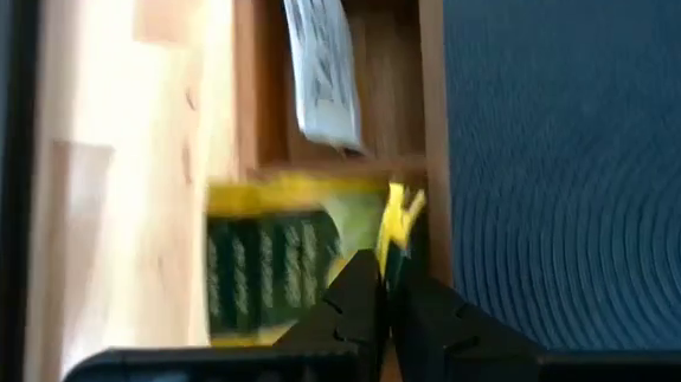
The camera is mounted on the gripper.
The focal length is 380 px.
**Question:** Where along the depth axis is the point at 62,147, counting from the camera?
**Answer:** 216 mm

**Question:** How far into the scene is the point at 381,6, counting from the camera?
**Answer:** 185 mm

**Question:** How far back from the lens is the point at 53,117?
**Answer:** 217 mm

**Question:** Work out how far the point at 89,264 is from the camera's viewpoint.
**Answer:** 211 mm

